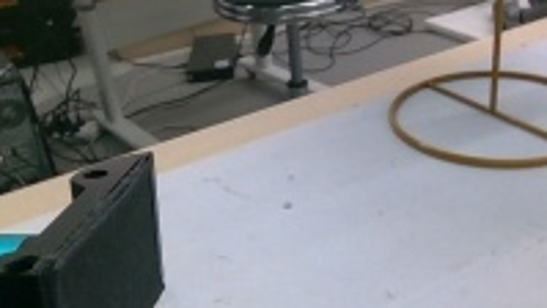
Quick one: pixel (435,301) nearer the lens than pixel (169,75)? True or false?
true
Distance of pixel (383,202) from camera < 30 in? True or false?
true
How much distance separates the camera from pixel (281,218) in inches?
14.4
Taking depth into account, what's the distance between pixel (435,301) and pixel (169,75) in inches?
86.6
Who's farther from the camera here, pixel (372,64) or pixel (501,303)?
pixel (372,64)
